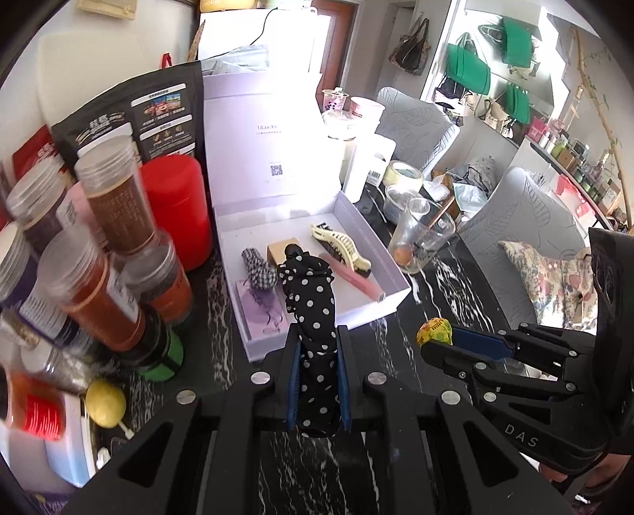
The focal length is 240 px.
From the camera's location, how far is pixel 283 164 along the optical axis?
1.249 ft

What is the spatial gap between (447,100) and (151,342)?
2172 millimetres

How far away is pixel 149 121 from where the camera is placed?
0.772ft

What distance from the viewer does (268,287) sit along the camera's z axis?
291 mm

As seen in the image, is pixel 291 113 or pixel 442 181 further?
pixel 442 181

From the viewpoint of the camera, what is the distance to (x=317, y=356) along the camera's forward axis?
103 mm

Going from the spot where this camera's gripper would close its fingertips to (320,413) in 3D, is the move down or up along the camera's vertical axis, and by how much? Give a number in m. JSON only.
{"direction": "down", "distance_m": 0.030}

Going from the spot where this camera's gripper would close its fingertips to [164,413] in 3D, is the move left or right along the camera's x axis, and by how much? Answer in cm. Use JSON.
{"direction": "left", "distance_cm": 4.7}

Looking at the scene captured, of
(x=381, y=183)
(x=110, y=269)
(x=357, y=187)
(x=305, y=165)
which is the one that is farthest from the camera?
(x=381, y=183)

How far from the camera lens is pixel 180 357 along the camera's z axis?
0.245 meters

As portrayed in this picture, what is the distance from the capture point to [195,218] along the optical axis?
11.10 inches

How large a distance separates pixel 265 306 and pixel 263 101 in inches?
14.58

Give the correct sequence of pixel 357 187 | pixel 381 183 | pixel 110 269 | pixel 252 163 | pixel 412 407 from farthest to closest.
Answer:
pixel 381 183, pixel 357 187, pixel 252 163, pixel 110 269, pixel 412 407

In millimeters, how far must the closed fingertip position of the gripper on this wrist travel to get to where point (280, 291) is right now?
195

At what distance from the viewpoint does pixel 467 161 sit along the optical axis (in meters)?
1.873

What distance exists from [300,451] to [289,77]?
582 millimetres

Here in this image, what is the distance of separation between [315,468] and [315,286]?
233mm

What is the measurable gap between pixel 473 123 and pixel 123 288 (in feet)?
8.626

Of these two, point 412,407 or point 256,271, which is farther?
point 256,271

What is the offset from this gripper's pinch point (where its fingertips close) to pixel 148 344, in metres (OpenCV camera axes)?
(-0.163, 0.040, 0.058)

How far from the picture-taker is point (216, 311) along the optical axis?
1.003 feet

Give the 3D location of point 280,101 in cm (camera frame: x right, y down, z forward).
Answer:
(-6.8, -31.9, 38.3)

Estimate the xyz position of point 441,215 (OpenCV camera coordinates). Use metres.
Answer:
(0.209, -0.087, 0.359)

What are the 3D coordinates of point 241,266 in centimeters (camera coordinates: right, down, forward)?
(-11.0, -0.2, 35.2)

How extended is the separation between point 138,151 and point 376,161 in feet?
1.573

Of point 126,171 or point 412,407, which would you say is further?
point 126,171

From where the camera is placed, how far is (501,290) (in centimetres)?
51.2
